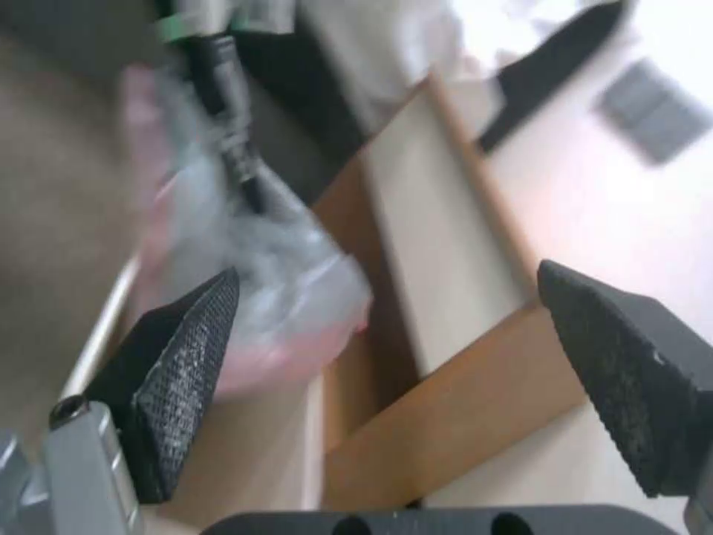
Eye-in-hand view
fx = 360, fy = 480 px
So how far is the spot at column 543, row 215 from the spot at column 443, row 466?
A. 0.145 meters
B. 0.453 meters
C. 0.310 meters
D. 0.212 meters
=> B
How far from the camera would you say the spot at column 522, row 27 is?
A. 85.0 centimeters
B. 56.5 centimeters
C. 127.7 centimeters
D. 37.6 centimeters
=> B
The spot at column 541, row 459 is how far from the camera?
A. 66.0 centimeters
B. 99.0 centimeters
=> A
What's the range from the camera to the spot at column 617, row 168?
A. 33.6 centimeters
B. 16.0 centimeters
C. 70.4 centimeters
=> C
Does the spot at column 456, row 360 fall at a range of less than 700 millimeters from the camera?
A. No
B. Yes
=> B
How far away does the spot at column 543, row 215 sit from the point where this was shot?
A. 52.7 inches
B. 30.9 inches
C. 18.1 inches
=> B
